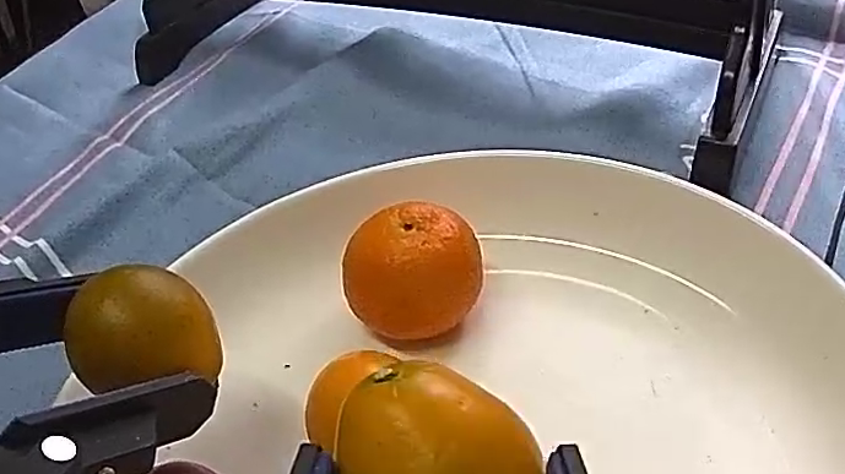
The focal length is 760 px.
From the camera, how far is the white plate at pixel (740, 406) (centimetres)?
Estimated at 21.2 centimetres.

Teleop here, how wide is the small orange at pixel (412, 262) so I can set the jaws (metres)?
Around 0.044 metres, I'd say.

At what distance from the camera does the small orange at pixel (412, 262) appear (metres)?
0.229 metres, roughly.

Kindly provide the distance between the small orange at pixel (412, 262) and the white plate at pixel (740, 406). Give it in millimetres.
The distance is about 109 millimetres.

